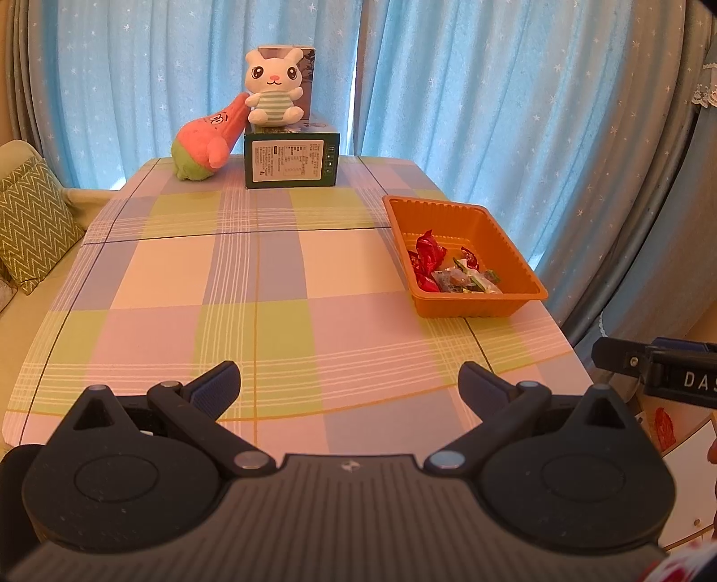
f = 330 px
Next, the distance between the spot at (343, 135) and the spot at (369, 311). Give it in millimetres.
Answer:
around 670 millimeters
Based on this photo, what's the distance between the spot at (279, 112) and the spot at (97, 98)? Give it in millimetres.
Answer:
around 938 millimeters
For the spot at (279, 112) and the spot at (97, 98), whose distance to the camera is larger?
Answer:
the spot at (97, 98)
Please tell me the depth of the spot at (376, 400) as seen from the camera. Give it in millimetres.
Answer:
around 354 millimeters
